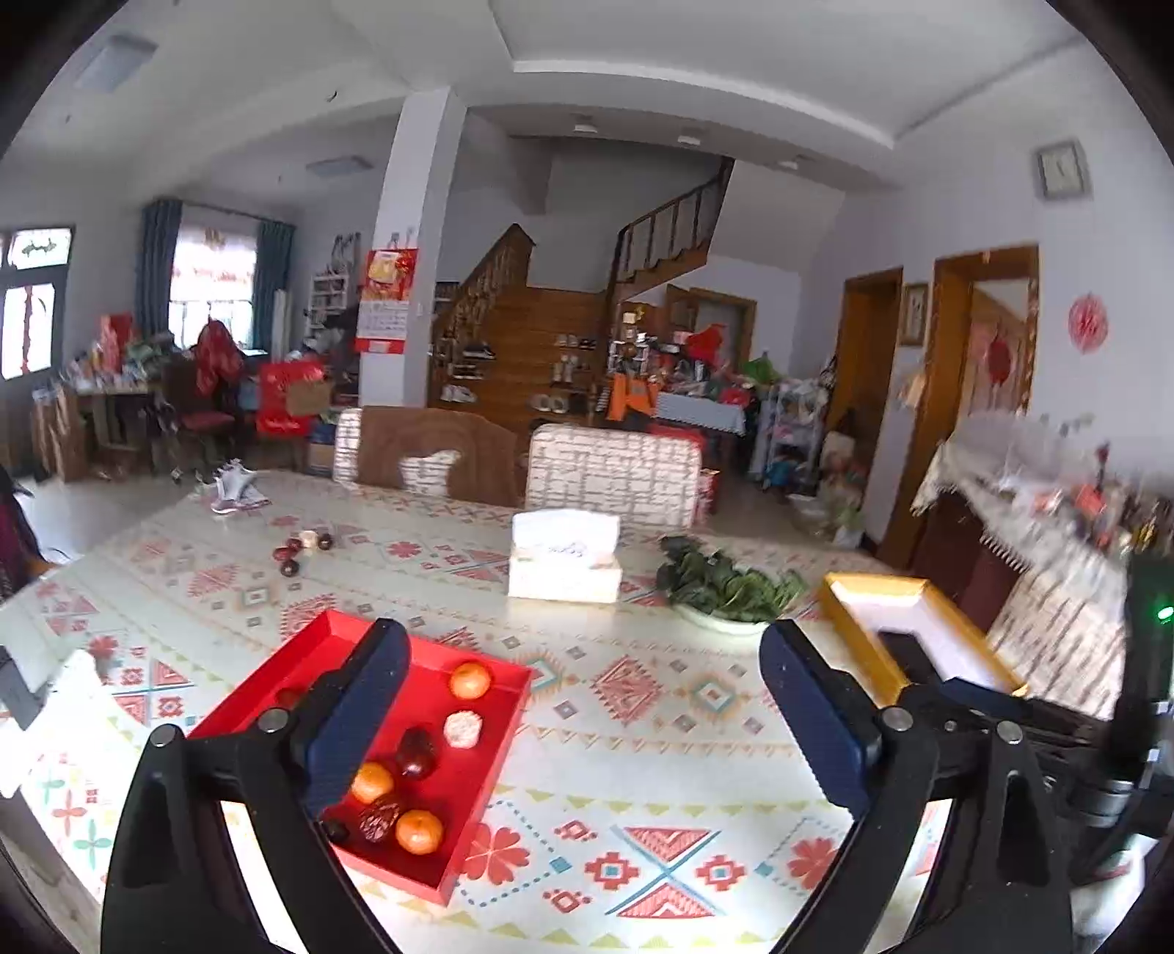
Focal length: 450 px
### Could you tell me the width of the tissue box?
13.9 cm

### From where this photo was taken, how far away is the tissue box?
56.3 cm

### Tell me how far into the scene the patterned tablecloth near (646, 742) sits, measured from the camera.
36.0 cm

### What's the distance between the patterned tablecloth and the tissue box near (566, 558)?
26.0 cm

